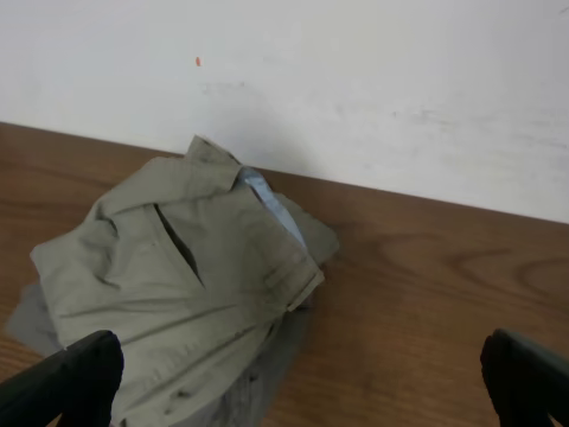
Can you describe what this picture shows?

A crumpled grey-green piece of cloth, with darker grey fabric under it, lies on a brown wooden surface next to a white surface, with black gripper fingers at the lower corners.

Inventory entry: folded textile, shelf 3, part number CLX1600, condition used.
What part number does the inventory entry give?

CLX1600

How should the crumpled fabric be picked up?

Pinch a raised fold and lift it slowly so the layers don't snag.

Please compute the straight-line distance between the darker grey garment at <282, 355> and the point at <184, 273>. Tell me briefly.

Looks like 13.6 centimetres.

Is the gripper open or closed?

The gripper is open.

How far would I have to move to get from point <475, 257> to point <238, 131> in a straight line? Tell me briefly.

Estimated: 37.2 centimetres.

